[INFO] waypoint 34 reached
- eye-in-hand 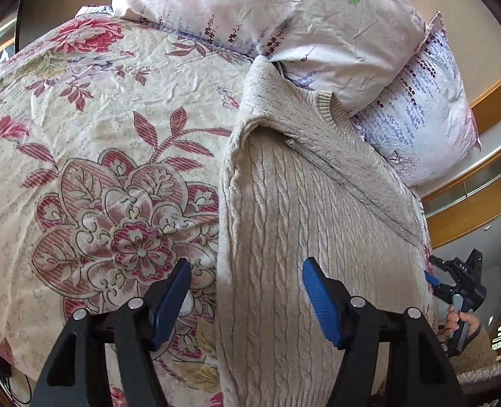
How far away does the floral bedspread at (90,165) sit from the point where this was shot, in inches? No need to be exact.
approx. 4 in
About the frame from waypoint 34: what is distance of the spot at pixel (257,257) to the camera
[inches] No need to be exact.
approx. 5 in
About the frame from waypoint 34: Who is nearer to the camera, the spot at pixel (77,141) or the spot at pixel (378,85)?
the spot at pixel (77,141)
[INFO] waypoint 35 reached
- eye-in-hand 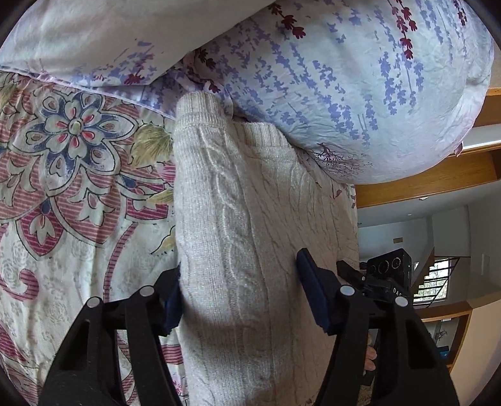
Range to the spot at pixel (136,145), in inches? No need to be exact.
approx. 4 in
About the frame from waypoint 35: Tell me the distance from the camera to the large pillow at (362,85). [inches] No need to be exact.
approx. 4 in
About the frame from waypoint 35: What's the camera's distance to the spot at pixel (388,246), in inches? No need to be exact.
approx. 139 in
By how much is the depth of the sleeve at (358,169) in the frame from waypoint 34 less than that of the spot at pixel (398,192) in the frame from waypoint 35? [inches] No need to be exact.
38 in
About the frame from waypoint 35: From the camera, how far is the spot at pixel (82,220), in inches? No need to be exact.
approx. 3 in
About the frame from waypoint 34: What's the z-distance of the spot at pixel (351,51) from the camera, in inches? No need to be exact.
approx. 9 in
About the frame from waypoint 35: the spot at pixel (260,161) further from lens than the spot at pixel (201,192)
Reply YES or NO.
YES
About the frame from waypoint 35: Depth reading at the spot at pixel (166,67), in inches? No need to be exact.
approx. 3 in
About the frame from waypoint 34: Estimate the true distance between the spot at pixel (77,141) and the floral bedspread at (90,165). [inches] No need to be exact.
approx. 1 in
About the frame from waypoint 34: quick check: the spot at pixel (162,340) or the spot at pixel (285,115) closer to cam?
the spot at pixel (162,340)
